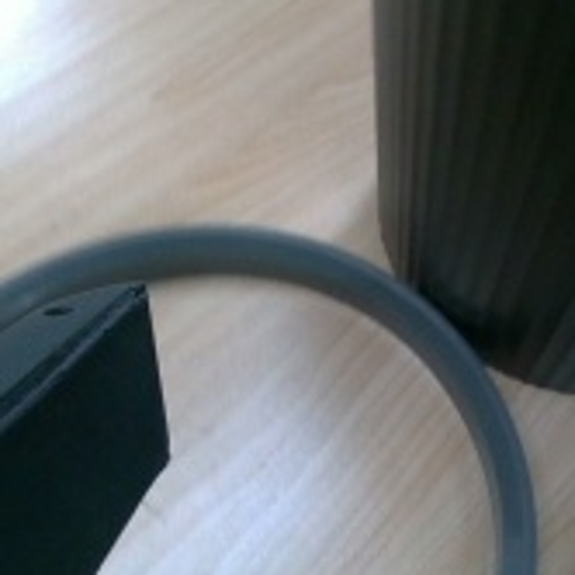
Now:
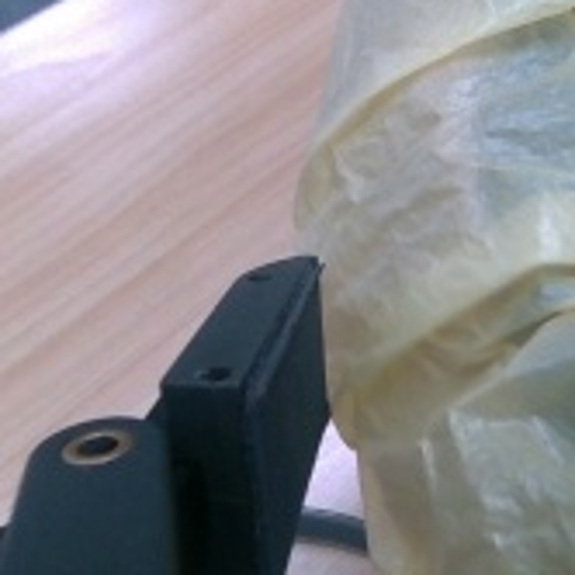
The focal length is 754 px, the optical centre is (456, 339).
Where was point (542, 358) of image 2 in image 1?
out of view
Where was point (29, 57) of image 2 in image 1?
out of view
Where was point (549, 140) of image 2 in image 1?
out of view
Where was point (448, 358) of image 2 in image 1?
out of view
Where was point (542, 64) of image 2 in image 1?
out of view
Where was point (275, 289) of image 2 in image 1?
on the gripper
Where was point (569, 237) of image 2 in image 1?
out of view
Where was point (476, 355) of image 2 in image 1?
out of view
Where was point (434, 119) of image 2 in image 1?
out of view
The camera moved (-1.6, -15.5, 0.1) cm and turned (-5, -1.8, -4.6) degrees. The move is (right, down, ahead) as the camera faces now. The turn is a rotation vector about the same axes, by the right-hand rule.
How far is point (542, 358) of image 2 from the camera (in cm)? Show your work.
In image 1: out of view, so can't triangulate
Depth by eye ≈ 10.2 cm
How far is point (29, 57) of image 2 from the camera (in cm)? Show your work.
In image 1: out of view, so can't triangulate
Depth by eye ≈ 40.5 cm
